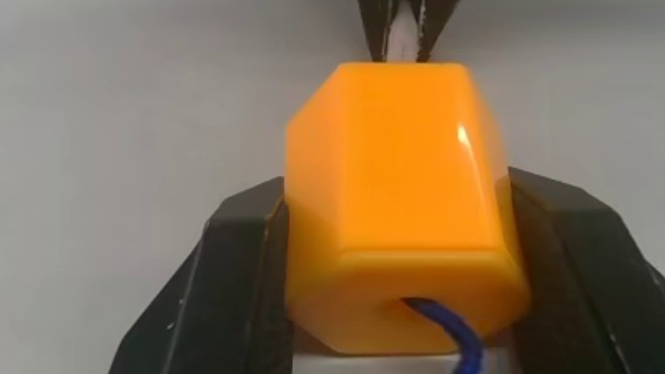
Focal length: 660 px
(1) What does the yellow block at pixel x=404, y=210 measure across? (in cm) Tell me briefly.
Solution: The span of the yellow block at pixel x=404, y=210 from edge to edge is 2.8 cm.
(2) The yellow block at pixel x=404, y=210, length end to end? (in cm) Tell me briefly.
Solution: Along its longest axis, the yellow block at pixel x=404, y=210 measures 4.0 cm.
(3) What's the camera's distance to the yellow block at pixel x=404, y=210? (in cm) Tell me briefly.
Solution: Measured from the camera, the yellow block at pixel x=404, y=210 is 7.6 cm away.
